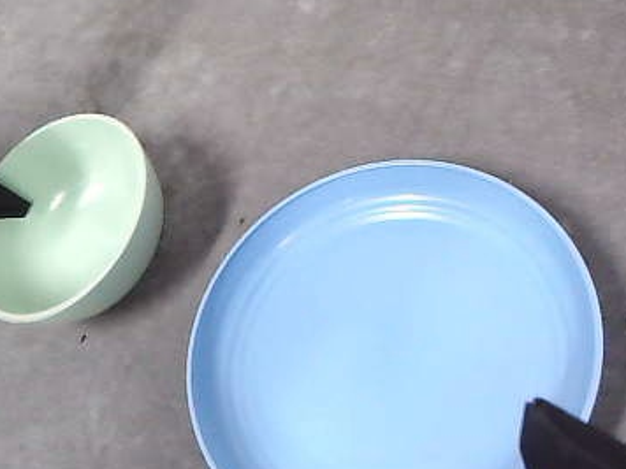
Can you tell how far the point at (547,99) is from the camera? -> Around 0.440 metres
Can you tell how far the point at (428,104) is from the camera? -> Around 0.467 metres
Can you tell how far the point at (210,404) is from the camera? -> Around 0.399 metres
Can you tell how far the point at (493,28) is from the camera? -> Around 0.477 metres
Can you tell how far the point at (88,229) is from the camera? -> Around 0.504 metres
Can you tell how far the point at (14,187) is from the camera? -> Around 0.506 metres
